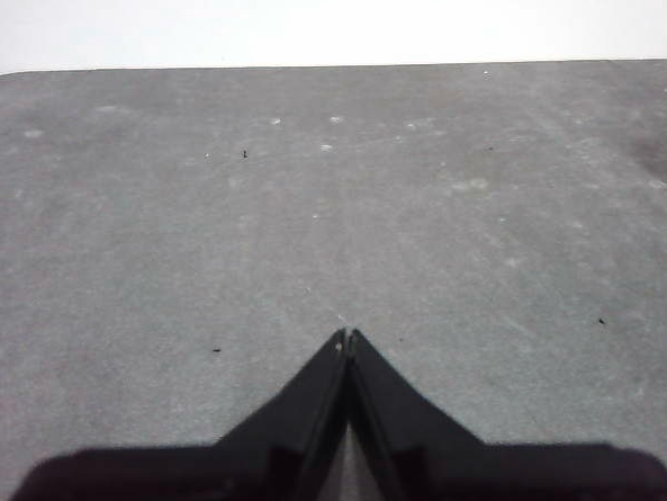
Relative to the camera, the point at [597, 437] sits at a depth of 23 cm.
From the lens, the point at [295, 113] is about 56 cm away.
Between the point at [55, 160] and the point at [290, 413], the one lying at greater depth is the point at [55, 160].
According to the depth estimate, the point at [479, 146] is 48 cm from the camera.
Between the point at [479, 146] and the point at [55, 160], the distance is 39 cm.
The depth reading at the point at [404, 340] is 28 cm.
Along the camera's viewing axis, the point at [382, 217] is 38 cm out.
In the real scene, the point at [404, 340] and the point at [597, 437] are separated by 10 cm, point to point.
